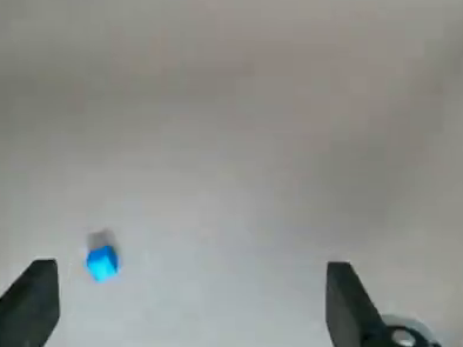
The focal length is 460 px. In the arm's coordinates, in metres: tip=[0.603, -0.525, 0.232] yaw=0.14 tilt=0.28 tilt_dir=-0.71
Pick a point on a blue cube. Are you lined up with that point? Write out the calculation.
Blue cube: pixel (101, 262)
Spot straight below the gripper: (160, 90)
Error right in the picture ~ -0.057 m
Error up in the picture ~ -0.141 m
Picture right, in the arm's axes = (cos(yaw), sin(yaw)) = (cos(0.14), sin(0.14)) = (0.990, 0.140)
Picture up, in the arm's axes = (-sin(yaw), cos(yaw)) = (-0.140, 0.990)
Move = error right * picture right + error up * picture up = -0.057 * (0.990, 0.140) + (-0.141) * (-0.140, 0.990) = (-0.037, -0.148) m
New position = tip + move = (0.603, -0.525) + (-0.037, -0.148) = (0.566, -0.673) m
Distance to move = sqrt((-0.037)**2 + (-0.148)**2) = 0.153 m
Lined up (within 0.02 m)? 0.153 >= 0.02, so no
